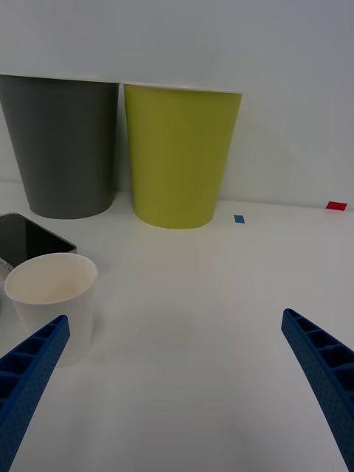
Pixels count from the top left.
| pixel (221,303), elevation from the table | 0.0 inches. |
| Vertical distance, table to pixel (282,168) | 3.3 inches. |
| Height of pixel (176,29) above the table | 12.5 inches. |
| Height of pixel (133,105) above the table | 7.7 inches. |
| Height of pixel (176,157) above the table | 5.1 inches. |
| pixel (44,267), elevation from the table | 2.9 inches. |
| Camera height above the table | 9.2 inches. |
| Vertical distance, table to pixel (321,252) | 0.0 inches. |
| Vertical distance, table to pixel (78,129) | 6.2 inches. |
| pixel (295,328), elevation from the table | 5.5 inches. |
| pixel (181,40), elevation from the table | 11.9 inches. |
